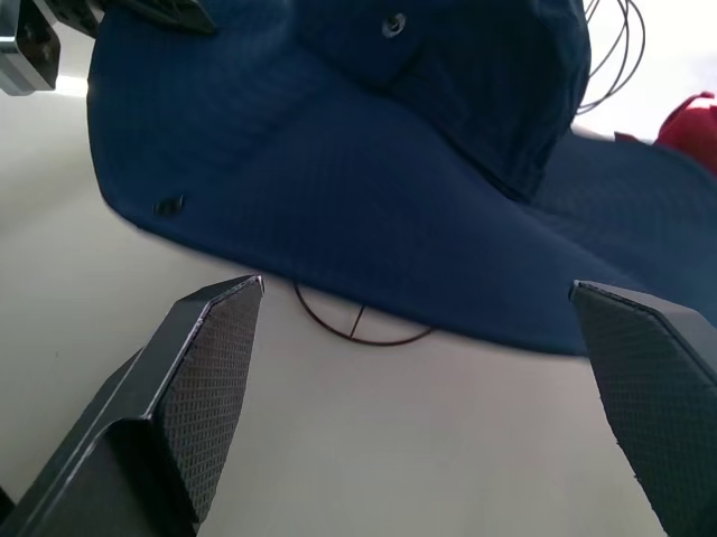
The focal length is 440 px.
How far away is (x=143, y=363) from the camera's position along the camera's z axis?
2.64 inches

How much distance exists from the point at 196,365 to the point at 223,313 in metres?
0.01

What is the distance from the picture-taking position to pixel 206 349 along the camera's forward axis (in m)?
0.07

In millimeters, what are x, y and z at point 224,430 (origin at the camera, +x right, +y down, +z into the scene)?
(-24, 30, 81)

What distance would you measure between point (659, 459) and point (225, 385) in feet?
0.25

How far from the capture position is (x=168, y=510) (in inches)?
2.66

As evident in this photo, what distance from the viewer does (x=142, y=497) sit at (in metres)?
0.06

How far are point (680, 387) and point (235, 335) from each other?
7.8cm

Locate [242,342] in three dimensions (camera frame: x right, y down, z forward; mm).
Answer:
(-23, 16, 93)

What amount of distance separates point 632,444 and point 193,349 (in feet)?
0.26

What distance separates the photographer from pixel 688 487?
0.07m

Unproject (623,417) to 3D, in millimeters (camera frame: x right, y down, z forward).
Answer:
(52, 29, 83)

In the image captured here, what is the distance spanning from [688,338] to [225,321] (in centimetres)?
7.9

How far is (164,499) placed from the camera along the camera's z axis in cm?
6.7

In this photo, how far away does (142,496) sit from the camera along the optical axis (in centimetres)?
6.3

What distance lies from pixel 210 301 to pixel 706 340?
83mm

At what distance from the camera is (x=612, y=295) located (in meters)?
0.09

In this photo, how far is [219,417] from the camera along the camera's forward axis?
0.256 feet
